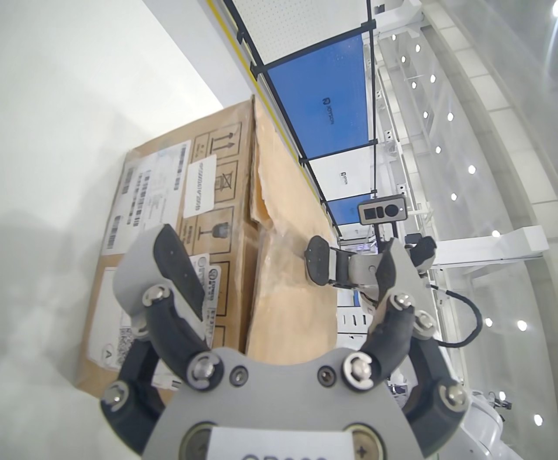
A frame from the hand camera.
Of pixel column 362, row 194 and pixel column 402, row 96, which sits deeper in the scene?
1: pixel column 402, row 96
2: pixel column 362, row 194
1
Camera-wise, pixel column 364, row 163 or pixel column 344, row 437, which is closer?
1: pixel column 344, row 437
2: pixel column 364, row 163
1
Depth to pixel column 194, row 317, please.
1: 49 mm
2: 85 mm
2
Let me know the depth of pixel column 217, row 207.
1: 72 mm
2: 155 mm
2
Need depth of pixel column 144, row 131 from the camera.
1: 251 mm
2: 117 mm
3: 541 mm
1
What's the as-the-crow-flies distance from pixel column 364, row 163 to pixel column 144, row 131?
1: 4872 mm
2: 3335 mm
3: 7116 mm
4: 2283 mm
2
Tell me how far it is between pixel column 217, row 207 and pixel column 402, row 96.
1: 4774 mm
2: 1796 mm
3: 2928 mm
4: 7783 mm
4
